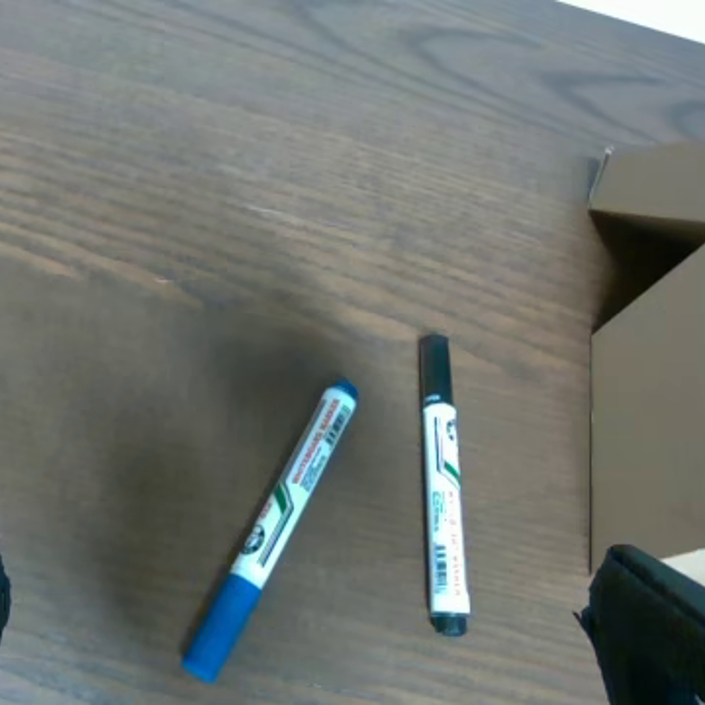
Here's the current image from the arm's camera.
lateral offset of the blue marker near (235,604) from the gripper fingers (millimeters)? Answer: 22 mm left
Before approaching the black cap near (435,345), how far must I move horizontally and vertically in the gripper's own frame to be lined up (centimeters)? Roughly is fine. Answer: 7 cm right; 7 cm down
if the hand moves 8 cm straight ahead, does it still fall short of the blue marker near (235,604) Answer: Yes
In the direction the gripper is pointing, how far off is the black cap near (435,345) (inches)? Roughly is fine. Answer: 9 in
